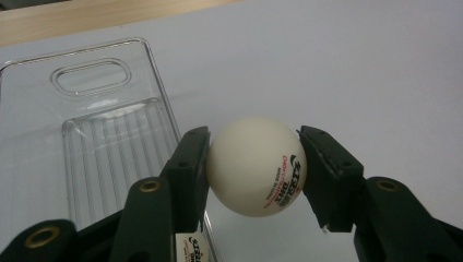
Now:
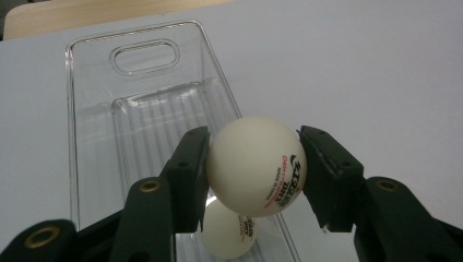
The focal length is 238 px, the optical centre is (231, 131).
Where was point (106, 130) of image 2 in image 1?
[55, 153]
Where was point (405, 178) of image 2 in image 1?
hidden
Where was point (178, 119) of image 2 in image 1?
[134, 137]
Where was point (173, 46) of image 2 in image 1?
[121, 64]
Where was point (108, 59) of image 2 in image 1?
[49, 80]
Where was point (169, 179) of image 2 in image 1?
on the gripper
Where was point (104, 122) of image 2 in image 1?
[53, 144]
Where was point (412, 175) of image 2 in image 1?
hidden
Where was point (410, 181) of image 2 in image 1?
hidden
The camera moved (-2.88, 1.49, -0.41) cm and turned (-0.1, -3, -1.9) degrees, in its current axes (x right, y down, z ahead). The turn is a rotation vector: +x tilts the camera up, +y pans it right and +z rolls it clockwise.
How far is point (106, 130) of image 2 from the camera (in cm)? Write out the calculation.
Same point in image 1: (55, 153)
Lens distortion: small
Corrected for the turn = (55, 153) rotated by (0.1, 3, 1.9) degrees = (73, 146)
Shift in x = 73 − 106 = -33 px
Pixels from centre = 73 − 231 = -158 px
Depth = (focal length × move right − pixels from centre × move ahead) ÷ shift = (238 × (-2.88) − (-158) × (-0.41)) ÷ (-33) = (-685.44 − 64.78) ÷ (-33) = -750.22 ÷ (-33) = 22.7 cm
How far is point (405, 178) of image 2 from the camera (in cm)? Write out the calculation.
Same point in image 1: hidden, so can't triangulate
Estimated depth ≈ 21.3 cm
